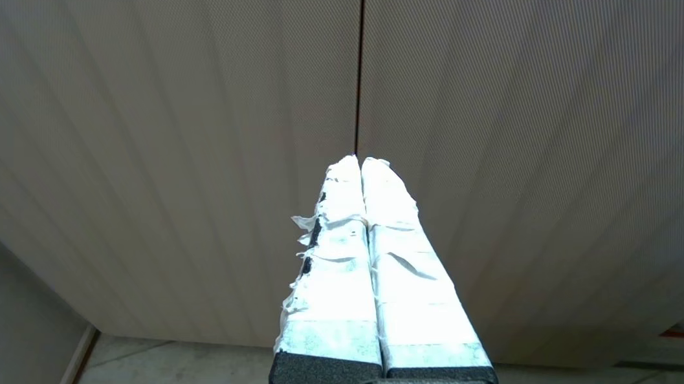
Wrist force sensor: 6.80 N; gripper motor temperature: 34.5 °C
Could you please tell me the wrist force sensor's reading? 6.80 N
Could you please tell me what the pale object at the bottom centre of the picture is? It is the robot's gripper, with two fingers wrapped in white material.
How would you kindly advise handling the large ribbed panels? Gently, without scraping or denting the surface.
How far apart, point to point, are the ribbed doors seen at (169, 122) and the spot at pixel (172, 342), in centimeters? 57.2
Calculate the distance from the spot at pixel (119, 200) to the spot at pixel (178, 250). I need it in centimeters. 9.5
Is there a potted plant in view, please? No, there is no potted plant in view.
